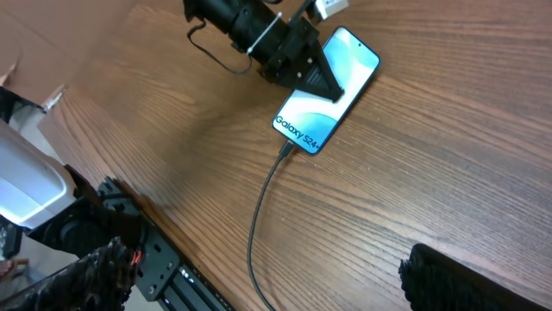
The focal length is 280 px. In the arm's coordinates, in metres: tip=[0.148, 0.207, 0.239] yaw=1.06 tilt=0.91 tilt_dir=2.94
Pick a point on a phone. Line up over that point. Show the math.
Phone: pixel (309, 116)
Where the gripper would land: (357, 274)
Gap right in the image ~ -0.038 m
Gap up in the image ~ 0.192 m
Image right, in the arm's axes = (cos(yaw), sin(yaw)) = (cos(1.06), sin(1.06)) = (0.489, 0.872)
Image up, in the arm's axes = (-sin(yaw), cos(yaw)) = (-0.872, 0.489)
Move = gap right * image right + gap up * image up = -0.038 * (0.489, 0.872) + 0.192 * (-0.872, 0.489) = (-0.186, 0.061) m
New position = tip + move = (0.148, 0.207) + (-0.186, 0.061) = (-0.038, 0.268) m
Distance to move = sqrt((-0.186)**2 + 0.061**2) = 0.196 m
Lined up to begin with (within 0.02 m)? 0.196 >= 0.02, so no
